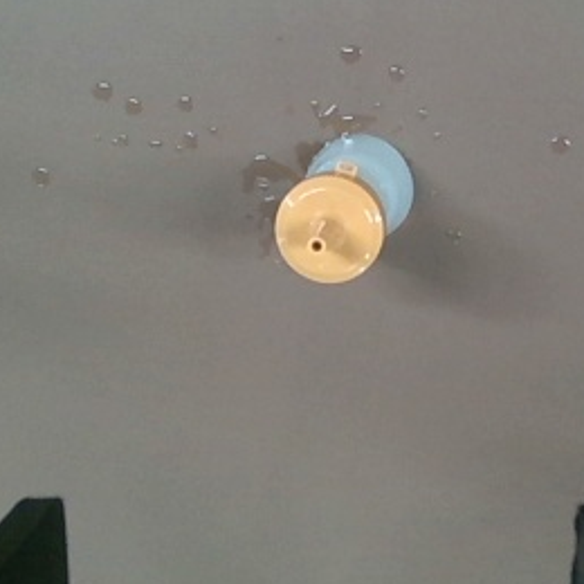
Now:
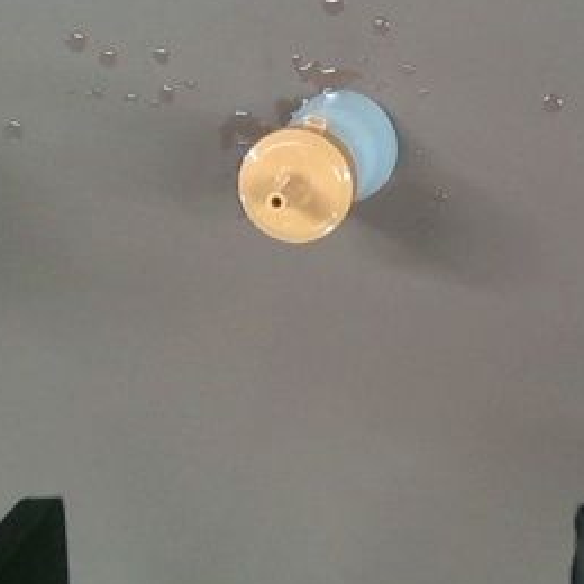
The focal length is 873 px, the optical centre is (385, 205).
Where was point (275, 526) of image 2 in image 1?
[297, 557]
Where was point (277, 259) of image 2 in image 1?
[298, 296]
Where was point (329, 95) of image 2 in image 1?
[347, 139]
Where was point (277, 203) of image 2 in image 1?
[317, 247]
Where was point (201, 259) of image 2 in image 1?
[224, 298]
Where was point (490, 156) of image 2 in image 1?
[502, 195]
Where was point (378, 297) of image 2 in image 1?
[396, 332]
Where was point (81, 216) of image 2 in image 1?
[107, 258]
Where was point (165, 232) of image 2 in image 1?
[189, 272]
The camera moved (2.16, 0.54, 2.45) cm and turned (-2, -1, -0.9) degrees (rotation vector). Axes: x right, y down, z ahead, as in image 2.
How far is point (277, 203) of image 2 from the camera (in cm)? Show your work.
Match in image 1: (317, 247)
Lens distortion: small
Corrected for the turn = (317, 247) rotated by (2, 1, 0.9) degrees = (332, 216)
Disparity in x = 332 - 277 = 55 px
Pixels from centre = 332 - 385 = -53 px
Depth = (focal length * move right - pixels from centre * move ahead) / disparity = (873 * 2.16 - (-53) * 2.45) / 55 = (1885.68 - (-129.85)) / 55 = 2015.53 / 55 = 36.6 cm
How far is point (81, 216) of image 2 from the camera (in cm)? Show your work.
Match in image 1: (107, 258)
Lens distortion: small
Corrected for the turn = (107, 258) rotated by (2, 1, 0.9) degrees = (124, 223)
Disparity in x = 124 - 81 = 43 px
Pixels from centre = 124 - 385 = -261 px
Depth = (focal length * move right - pixels from centre * move ahead) / disparity = (873 * 2.16 - (-261) * 2.45) / 43 = (1885.68 - (-639.45)) / 43 = 2525.13 / 43 = 58.7 cm
